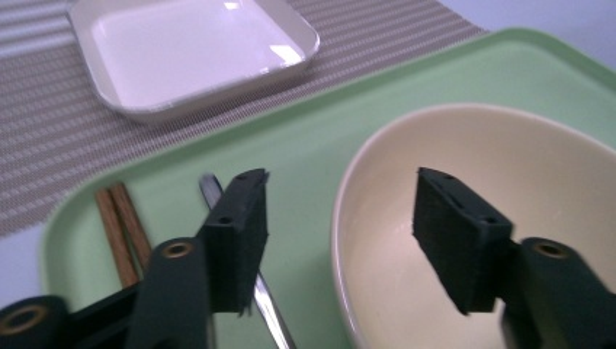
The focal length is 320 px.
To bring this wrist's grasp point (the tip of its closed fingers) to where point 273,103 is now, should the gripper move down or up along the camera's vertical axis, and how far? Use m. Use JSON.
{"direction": "up", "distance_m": 0.053}

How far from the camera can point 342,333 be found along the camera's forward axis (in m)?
0.132

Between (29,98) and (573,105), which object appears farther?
(573,105)

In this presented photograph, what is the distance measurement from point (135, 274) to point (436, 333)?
13.3 cm

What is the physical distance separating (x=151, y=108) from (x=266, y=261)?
110mm

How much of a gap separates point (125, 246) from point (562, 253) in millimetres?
158

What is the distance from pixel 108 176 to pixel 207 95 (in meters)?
0.072

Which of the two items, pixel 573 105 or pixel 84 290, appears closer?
pixel 84 290

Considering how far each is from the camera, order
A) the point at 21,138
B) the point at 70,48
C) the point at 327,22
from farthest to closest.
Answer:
1. the point at 327,22
2. the point at 70,48
3. the point at 21,138

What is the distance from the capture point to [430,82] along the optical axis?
23.3 centimetres

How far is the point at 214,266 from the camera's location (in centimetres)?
7.1

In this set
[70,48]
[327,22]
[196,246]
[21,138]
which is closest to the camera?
[196,246]

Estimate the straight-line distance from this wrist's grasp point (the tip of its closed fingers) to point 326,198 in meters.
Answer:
0.057

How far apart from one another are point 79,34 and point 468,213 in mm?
274

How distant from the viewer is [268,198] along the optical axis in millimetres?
167

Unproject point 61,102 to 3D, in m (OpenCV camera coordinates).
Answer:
(-0.157, -0.045, 0.199)

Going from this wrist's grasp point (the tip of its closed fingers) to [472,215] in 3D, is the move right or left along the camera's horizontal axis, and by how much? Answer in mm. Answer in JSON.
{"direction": "right", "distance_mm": 27}

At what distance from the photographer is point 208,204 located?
162 mm

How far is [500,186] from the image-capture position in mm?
155

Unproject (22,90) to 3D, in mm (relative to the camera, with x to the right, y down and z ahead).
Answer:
(-185, -54, 202)

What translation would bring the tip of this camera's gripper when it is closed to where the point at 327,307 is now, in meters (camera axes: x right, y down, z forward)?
(-0.002, 0.052, 0.026)

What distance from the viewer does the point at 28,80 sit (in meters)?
0.208

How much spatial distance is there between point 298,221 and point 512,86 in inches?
7.90

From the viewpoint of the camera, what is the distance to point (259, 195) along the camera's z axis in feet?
0.285

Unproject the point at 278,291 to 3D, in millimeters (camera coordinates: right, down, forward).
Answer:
(-13, 53, 140)

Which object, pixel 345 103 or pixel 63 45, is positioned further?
pixel 63 45

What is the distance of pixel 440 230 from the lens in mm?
80
